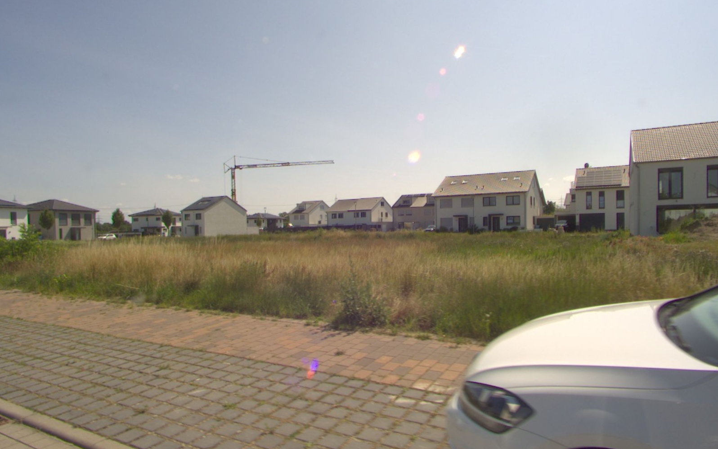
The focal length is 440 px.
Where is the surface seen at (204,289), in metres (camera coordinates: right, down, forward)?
(-2.88, 1.18, 8.24)

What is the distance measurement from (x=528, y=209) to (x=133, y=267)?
62.2 m

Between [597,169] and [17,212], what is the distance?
95.3 meters

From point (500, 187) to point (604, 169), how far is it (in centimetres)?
1432

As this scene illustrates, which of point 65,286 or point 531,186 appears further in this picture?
point 531,186

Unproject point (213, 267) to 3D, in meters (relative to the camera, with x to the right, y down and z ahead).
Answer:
(-3.50, 1.00, 10.61)

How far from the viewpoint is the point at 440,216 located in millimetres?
69907

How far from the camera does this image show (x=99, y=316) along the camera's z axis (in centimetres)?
753

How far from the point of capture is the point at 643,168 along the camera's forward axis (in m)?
35.5

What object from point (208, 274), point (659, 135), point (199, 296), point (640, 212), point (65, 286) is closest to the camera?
point (199, 296)

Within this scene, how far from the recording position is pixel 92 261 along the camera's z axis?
1085 cm

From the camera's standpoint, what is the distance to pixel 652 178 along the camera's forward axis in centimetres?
3524

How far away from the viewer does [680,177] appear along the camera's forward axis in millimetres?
37132

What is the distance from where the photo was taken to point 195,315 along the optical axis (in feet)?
24.0

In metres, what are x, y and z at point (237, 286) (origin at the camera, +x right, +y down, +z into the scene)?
(-2.24, 1.11, 8.12)

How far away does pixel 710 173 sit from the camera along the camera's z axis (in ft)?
118

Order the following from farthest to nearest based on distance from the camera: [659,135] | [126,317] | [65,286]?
[659,135]
[65,286]
[126,317]

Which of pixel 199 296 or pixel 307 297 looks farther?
pixel 199 296

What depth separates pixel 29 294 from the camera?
10.0m

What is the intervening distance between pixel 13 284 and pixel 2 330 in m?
6.07

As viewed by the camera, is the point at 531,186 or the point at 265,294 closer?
the point at 265,294

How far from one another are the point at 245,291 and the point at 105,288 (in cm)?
388

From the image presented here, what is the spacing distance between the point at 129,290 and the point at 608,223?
6191 centimetres
